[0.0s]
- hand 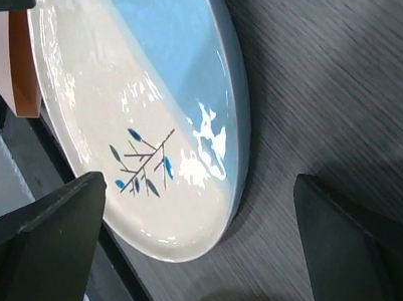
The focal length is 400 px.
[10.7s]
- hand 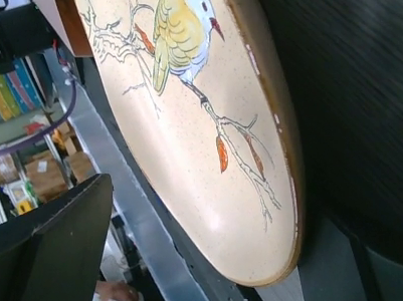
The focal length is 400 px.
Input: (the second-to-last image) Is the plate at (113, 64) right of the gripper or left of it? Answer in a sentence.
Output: Relative to the gripper, the plate at (113, 64) is on the left.
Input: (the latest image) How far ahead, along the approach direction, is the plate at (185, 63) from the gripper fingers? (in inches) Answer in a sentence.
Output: For the fingertips to be even with the plate at (185, 63), the arm must advance 2.1 inches.
